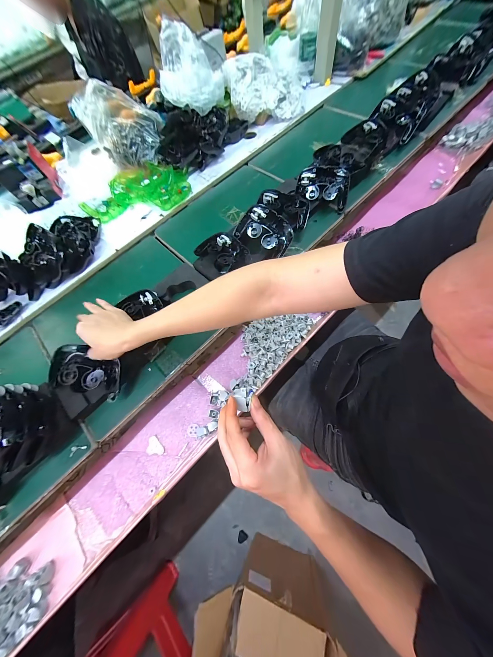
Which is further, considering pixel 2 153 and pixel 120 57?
pixel 120 57

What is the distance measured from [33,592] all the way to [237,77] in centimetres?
144.3

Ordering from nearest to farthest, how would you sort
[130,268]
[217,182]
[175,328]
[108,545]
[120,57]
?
1. [175,328]
2. [108,545]
3. [130,268]
4. [217,182]
5. [120,57]

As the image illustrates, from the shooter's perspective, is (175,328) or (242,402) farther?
(175,328)

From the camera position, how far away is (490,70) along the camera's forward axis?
2.470ft

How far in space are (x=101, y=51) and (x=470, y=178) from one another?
1.784 m

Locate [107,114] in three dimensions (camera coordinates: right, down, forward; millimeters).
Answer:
(-434, -668, 654)

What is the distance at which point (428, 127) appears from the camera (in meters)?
0.651

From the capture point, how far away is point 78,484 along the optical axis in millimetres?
477

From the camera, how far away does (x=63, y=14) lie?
0.973 meters

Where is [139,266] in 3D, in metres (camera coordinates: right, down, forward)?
(-0.300, -0.173, 0.587)

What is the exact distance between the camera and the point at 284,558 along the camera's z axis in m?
0.699

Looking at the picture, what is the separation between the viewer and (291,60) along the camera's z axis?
3.079 feet

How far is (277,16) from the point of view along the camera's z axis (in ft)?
4.179

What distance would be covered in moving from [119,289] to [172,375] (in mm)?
295

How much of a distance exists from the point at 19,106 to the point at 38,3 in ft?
1.653

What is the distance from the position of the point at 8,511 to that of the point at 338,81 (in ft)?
5.379

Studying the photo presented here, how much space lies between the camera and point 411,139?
642mm

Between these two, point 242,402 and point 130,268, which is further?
point 130,268

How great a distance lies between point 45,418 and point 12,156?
0.808 metres

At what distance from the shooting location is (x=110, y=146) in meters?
0.708

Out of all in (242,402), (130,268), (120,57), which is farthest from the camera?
(120,57)

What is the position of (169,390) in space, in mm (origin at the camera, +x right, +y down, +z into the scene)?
(-199, 161, 544)
